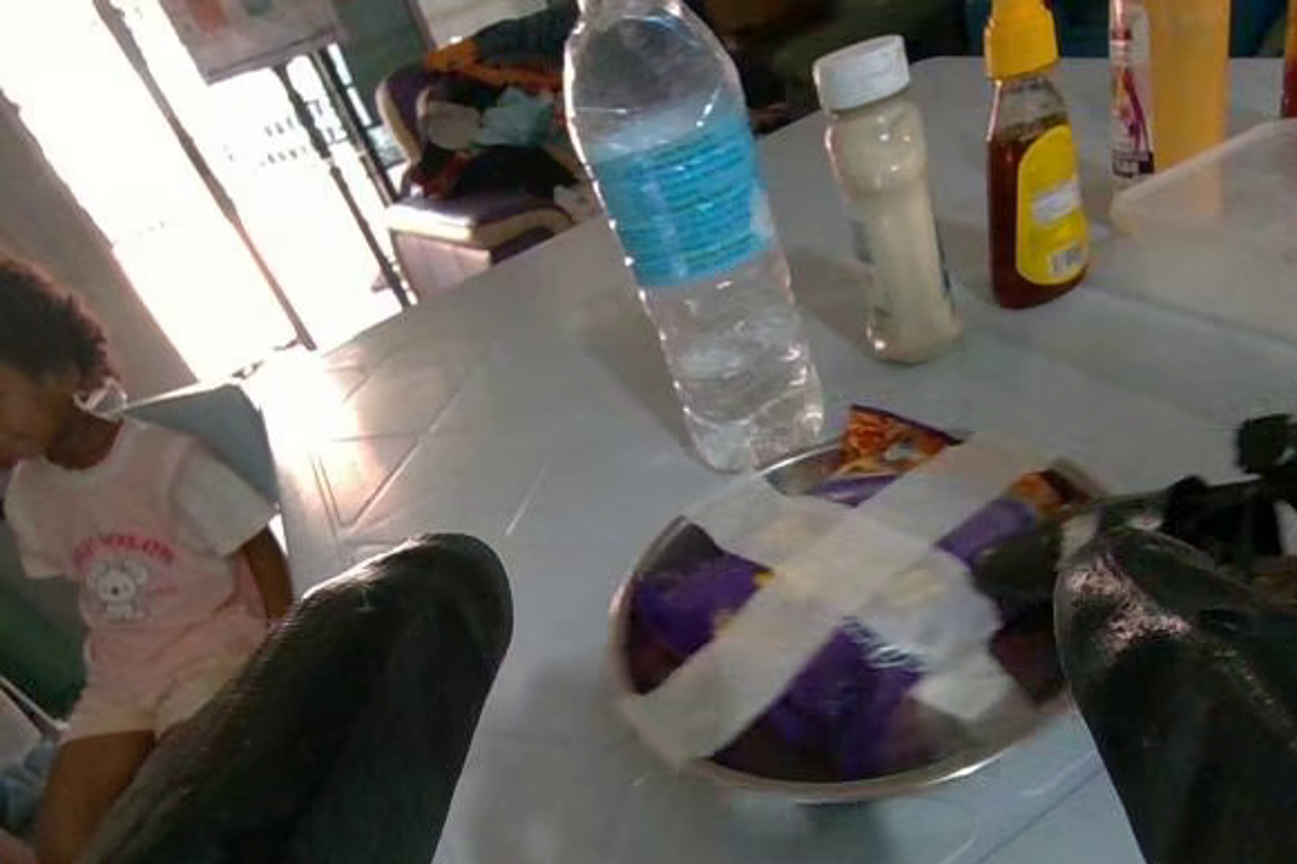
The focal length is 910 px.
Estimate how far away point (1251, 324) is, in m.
0.390
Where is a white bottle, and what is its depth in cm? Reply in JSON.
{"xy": [889, 199], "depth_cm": 39.7}
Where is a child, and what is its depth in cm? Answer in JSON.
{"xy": [110, 583], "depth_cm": 102.7}
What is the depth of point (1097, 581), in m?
0.092
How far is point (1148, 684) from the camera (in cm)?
8.0
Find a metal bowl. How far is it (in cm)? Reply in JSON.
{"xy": [737, 749], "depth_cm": 24.0}
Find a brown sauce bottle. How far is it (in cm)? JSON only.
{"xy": [1030, 157], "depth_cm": 42.1}
